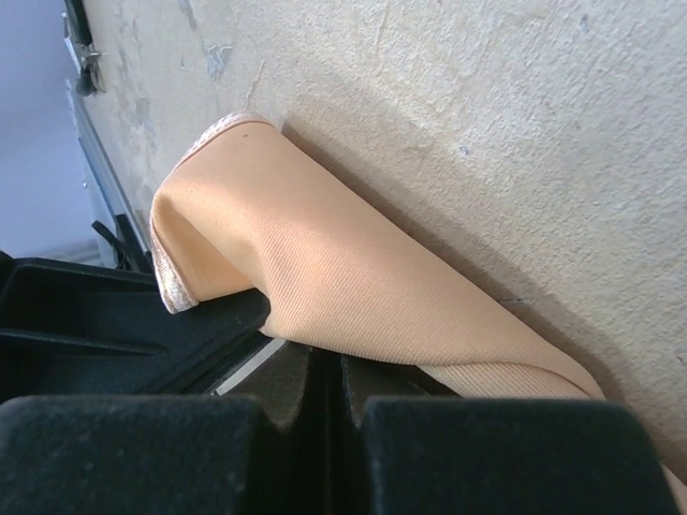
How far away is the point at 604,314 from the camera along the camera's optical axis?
0.083m

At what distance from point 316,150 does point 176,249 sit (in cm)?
5.2

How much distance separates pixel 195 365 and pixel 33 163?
59.9 centimetres

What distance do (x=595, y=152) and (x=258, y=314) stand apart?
0.098m

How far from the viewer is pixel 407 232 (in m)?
0.121

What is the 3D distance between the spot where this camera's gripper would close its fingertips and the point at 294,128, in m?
0.061

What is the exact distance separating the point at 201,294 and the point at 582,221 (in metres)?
0.102

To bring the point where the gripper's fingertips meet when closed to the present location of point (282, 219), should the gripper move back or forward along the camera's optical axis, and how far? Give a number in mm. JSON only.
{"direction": "back", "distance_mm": 39}

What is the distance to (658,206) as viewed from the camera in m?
0.071

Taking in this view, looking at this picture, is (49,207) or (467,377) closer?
(467,377)

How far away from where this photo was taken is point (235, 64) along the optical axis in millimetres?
175

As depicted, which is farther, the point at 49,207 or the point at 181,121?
the point at 49,207

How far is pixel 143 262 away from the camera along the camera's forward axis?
0.435m

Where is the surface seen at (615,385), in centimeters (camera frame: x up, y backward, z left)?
(-2.3, -8.5, -4.9)

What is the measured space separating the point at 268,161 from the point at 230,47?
77mm

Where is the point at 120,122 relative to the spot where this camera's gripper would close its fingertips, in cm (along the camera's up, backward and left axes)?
(12.7, -22.6, 17.7)

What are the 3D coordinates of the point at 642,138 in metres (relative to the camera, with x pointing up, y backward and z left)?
(0.018, -0.070, -0.045)

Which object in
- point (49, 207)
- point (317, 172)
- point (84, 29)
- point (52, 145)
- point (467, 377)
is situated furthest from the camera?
point (49, 207)

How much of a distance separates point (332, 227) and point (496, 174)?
37 millimetres

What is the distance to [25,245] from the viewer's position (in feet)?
2.211

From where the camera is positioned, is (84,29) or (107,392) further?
(84,29)

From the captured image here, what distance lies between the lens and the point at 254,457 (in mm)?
35

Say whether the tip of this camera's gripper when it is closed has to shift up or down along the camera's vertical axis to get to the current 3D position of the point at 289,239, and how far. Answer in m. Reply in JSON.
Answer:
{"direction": "up", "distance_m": 0.022}

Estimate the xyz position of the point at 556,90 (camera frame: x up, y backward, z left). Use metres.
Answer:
(0.028, -0.079, -0.036)

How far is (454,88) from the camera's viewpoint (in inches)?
3.78

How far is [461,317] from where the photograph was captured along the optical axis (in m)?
0.092

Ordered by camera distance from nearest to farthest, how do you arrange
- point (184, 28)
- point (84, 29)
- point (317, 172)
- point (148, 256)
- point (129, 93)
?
point (317, 172), point (184, 28), point (129, 93), point (84, 29), point (148, 256)
